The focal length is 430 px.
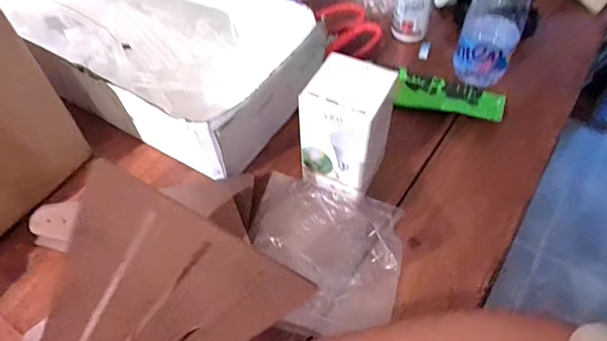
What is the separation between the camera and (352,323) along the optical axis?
366mm

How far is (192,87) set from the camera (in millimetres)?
527

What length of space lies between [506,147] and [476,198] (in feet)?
0.260

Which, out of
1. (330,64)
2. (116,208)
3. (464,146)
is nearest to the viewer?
(116,208)

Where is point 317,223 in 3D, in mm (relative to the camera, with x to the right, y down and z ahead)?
(14, 51, 415)

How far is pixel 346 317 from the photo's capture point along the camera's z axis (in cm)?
36.8

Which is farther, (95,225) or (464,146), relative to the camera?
(464,146)

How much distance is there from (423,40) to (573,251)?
3.001ft

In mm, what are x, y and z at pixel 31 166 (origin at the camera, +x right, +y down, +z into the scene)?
(-263, -3, 426)

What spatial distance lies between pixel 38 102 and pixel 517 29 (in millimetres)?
516

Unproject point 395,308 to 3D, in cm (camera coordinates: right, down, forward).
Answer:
(7.9, 11.9, 37.2)

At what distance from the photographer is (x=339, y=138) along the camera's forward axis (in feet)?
1.243

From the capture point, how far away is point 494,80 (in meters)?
0.530

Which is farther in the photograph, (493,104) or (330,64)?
(493,104)

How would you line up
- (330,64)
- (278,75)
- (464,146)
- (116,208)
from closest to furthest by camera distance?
1. (116,208)
2. (330,64)
3. (278,75)
4. (464,146)

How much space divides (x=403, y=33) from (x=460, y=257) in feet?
1.079

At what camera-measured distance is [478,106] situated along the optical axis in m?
0.489

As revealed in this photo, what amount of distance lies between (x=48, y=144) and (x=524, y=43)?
24.50 inches

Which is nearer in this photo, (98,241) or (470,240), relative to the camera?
(98,241)

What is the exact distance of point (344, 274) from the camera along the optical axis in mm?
389

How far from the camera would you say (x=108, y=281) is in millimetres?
207

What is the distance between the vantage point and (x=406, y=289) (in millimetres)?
380

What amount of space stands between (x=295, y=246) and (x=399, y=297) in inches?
4.10
